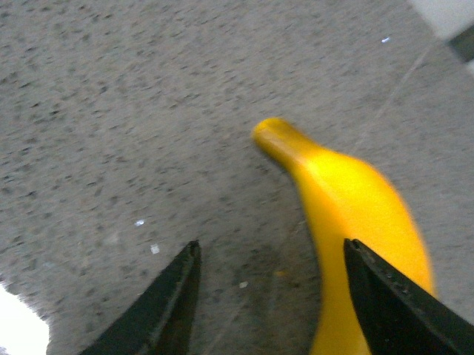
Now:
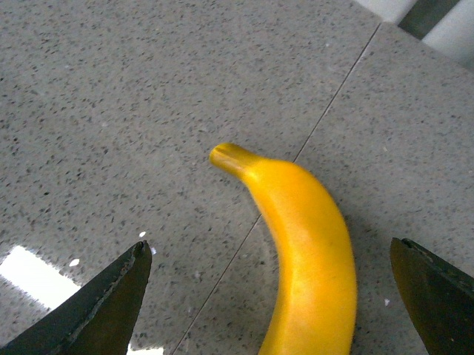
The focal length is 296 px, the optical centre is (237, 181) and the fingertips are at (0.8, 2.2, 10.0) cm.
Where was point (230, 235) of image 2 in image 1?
[263, 242]
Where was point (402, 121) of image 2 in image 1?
[447, 145]
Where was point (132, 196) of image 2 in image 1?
[134, 162]
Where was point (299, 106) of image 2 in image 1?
[353, 99]
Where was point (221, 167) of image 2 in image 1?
[263, 149]
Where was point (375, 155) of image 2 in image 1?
[421, 175]
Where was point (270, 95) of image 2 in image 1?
[323, 78]
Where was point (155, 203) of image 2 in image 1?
[167, 180]
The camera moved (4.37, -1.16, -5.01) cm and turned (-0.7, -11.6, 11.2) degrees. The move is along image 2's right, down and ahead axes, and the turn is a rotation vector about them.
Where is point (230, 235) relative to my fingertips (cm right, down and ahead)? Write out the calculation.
In image 1: (263, 242)
Lens distortion: small
With the camera's turn undone = (263, 242) rotated by (0.7, 11.6, -11.2) degrees = (337, 228)
Parallax in x = 337 - 230 = 107 px
Pixels from centre = 337 - 237 = 100 px
Depth = (focal length * move right - pixels from centre * move ahead) / parallax = (296 * 4.37 - 100 * (-5.01)) / 107 = (1293.52 - (-501)) / 107 = 1794.52 / 107 = 16.8 cm
Right of the camera = (x - centre x) * depth / focal length = (230 - 237) * 16.8 / 296 = -0.4 cm
Down from the camera = (y - centre y) * depth / focal length = (235 - 181) * 16.8 / 296 = 3.1 cm
From the fingertips = (right, down, depth) - fingertips = (-0.4, 3.1, 16.8) - (0.8, 2.2, 10.0) = (-1.2, 0.9, 6.8) cm
Would closing now pinch that exact spot? no
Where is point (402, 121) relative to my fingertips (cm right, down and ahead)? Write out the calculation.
In image 1: (447, 145)
Lens distortion: small
With the camera's turn undone = (447, 145) rotated by (0.7, 11.6, -11.2) degrees = (540, 80)
Parallax in x = 540 - 402 = 138 px
Pixels from centre = 540 - 237 = 303 px
Depth = (focal length * move right - pixels from centre * move ahead) / parallax = (296 * 4.37 - 303 * (-5.01)) / 138 = (1293.52 - (-1518.03)) / 138 = 2811.55 / 138 = 20.4 cm
Right of the camera = (x - centre x) * depth / focal length = (402 - 237) * 20.4 / 296 = 11.4 cm
Down from the camera = (y - centre y) * depth / focal length = (121 - 181) * 20.4 / 296 = -4.1 cm
From the fingertips = (right, down, depth) - fingertips = (11.4, -4.1, 20.4) - (0.8, 2.2, 10.0) = (10.6, -6.3, 10.4) cm
Would closing now pinch that exact spot? no
